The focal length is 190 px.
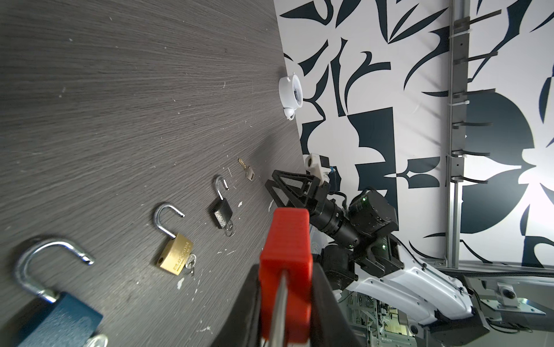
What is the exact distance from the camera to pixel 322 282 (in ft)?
0.256

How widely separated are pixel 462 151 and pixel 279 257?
27.29 inches

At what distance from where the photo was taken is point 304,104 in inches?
26.86

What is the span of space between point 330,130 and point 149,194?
0.586m

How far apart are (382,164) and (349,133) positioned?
5.90 inches

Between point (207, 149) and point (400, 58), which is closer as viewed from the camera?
point (207, 149)

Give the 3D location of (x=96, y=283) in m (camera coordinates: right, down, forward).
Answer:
(-0.153, 0.090, 0.158)

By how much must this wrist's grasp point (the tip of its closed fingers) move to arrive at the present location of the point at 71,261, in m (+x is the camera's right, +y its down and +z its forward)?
(-0.159, 0.016, 0.052)

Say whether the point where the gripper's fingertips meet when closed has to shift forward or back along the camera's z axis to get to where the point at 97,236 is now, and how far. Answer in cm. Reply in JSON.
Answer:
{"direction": "forward", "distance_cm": 6.7}

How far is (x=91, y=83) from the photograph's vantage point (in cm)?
16.5

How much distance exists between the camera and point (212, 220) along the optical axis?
0.277m

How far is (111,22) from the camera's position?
0.595 ft

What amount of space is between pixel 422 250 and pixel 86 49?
95.6 centimetres

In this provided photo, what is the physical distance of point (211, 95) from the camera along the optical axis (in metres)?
0.294

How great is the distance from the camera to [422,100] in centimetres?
56.1

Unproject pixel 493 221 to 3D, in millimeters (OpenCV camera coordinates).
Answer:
(648, 162, 598)

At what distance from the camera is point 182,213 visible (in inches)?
9.23

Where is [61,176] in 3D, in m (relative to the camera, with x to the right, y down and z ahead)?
(-0.167, 0.008, 0.145)

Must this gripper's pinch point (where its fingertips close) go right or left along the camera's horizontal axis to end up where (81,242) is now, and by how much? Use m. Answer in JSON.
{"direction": "left", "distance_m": 0.158}

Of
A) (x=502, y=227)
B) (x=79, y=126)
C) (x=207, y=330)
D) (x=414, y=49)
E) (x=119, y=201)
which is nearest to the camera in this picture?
(x=79, y=126)

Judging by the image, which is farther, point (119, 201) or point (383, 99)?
point (383, 99)

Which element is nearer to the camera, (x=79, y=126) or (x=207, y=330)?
(x=79, y=126)

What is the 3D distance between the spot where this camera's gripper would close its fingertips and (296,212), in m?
0.032

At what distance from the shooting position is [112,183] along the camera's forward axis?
0.173 metres

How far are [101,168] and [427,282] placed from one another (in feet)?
1.673

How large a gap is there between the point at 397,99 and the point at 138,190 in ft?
2.154

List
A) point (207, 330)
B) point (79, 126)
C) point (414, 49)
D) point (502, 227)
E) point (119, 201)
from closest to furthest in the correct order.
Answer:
point (79, 126) → point (119, 201) → point (207, 330) → point (414, 49) → point (502, 227)
